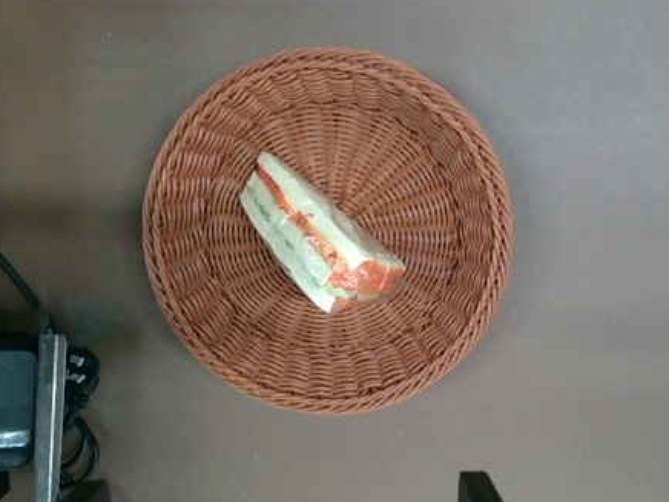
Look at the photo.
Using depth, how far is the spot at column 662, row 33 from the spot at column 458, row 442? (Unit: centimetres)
39.9 centimetres
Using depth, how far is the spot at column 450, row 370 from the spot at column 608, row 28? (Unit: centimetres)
31.0 centimetres
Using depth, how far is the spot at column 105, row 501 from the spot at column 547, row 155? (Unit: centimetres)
45.0 centimetres
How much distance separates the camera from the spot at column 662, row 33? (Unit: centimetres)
47.5 centimetres
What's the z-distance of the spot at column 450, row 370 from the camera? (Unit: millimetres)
486 millimetres
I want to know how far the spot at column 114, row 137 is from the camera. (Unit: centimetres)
52.7 centimetres
